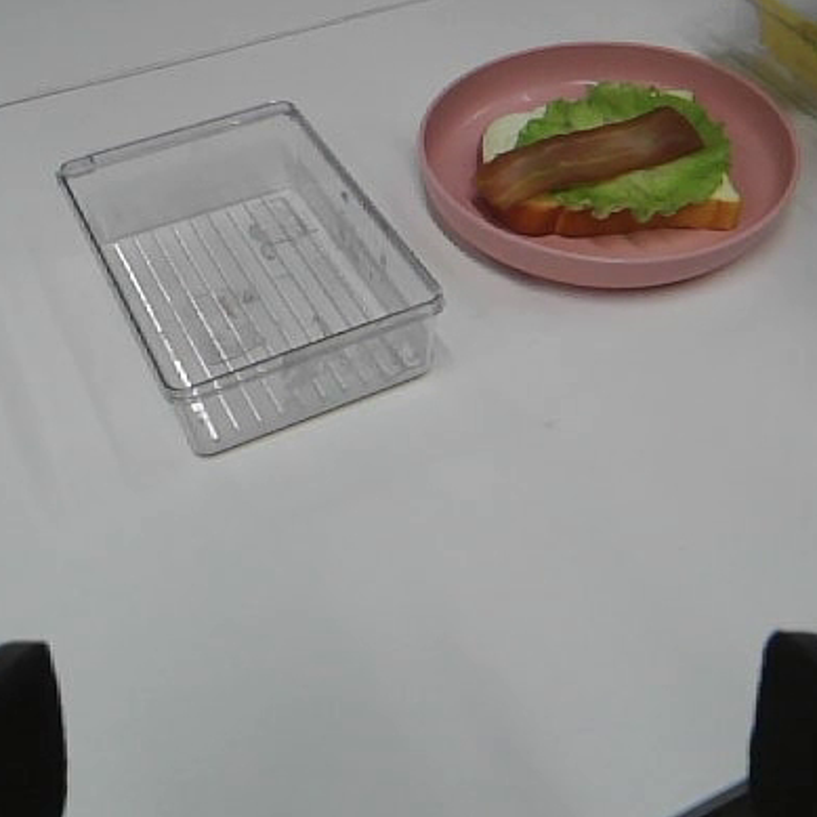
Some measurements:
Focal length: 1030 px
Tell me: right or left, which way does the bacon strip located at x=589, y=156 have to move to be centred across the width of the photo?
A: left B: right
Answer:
A: left
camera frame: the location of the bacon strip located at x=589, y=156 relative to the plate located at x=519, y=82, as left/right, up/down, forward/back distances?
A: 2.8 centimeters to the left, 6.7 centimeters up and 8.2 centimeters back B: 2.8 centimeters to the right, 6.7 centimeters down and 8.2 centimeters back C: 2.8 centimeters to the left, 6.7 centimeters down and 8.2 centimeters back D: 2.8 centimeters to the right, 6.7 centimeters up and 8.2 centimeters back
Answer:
B: 2.8 centimeters to the right, 6.7 centimeters down and 8.2 centimeters back
